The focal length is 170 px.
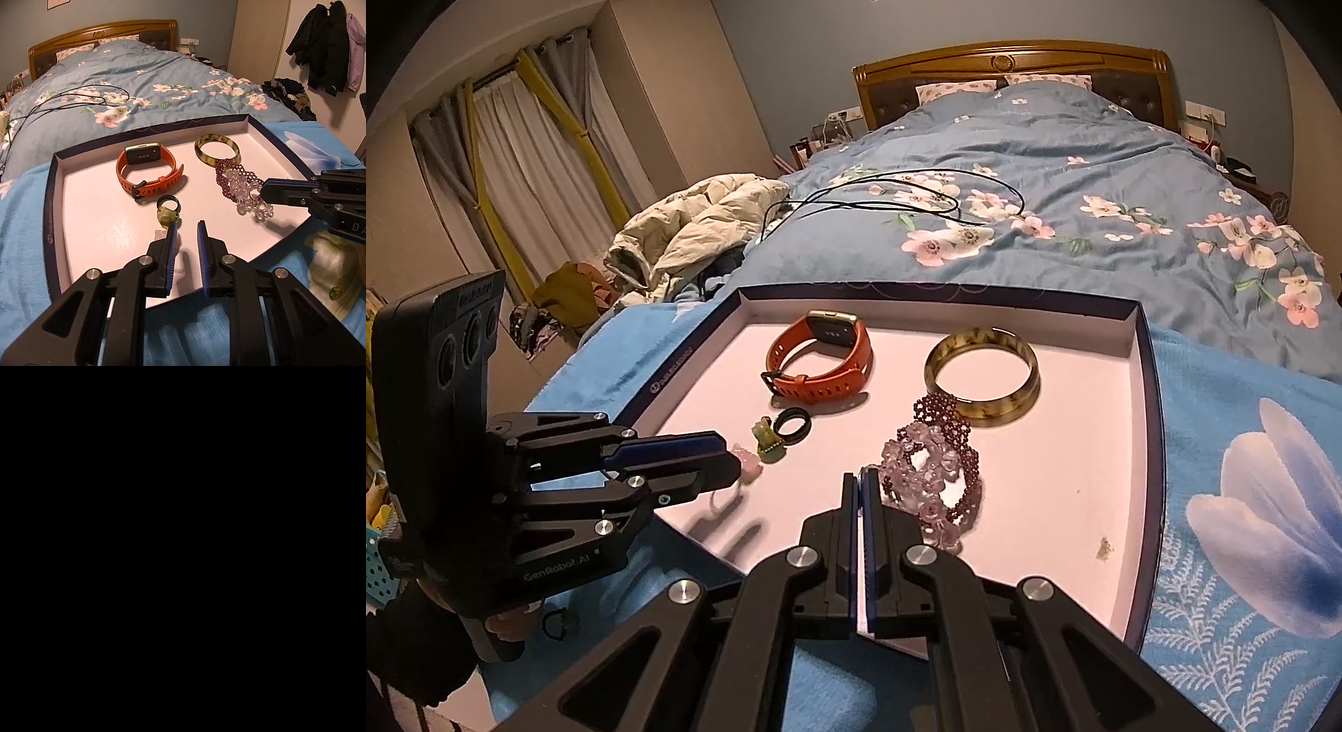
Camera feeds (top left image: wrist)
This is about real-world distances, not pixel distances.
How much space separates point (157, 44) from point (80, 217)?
2.138 m

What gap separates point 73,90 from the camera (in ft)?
1.688

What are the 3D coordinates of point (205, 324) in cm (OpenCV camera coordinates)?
(1.7, 11.0, 10.0)

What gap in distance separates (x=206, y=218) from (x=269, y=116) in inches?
22.20

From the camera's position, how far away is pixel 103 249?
135 millimetres

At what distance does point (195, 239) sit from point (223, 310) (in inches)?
2.73

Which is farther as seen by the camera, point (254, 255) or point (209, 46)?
point (209, 46)

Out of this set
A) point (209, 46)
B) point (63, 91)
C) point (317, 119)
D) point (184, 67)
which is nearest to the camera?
point (63, 91)

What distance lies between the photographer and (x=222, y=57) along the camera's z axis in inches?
78.18

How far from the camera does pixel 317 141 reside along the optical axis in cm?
30.1

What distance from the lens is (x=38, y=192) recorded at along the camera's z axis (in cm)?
16.2

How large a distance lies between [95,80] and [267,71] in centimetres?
181.9

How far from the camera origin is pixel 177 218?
0.515 ft

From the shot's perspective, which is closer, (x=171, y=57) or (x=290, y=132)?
(x=290, y=132)

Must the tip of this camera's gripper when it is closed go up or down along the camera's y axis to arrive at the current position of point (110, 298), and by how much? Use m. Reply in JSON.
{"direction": "down", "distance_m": 0.021}

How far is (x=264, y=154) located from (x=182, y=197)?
149 millimetres

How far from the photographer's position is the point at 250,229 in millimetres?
159

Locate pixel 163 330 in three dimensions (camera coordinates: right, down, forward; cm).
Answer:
(-1.5, 11.2, 9.5)

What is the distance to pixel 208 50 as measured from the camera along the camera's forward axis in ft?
6.095

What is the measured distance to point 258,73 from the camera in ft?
5.420

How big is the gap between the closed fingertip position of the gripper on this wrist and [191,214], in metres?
0.036

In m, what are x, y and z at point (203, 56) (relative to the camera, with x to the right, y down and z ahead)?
(0.280, -1.742, 1.911)

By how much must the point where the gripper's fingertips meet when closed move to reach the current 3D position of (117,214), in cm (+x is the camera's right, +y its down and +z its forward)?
(-6.6, -0.3, 2.8)

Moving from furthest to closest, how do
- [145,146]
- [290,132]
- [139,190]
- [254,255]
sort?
[290,132] → [145,146] → [139,190] → [254,255]

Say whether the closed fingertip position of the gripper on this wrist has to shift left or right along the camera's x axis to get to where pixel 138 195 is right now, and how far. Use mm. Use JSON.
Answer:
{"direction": "left", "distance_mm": 47}

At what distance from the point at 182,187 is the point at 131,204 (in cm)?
5.7

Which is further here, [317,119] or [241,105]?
[317,119]
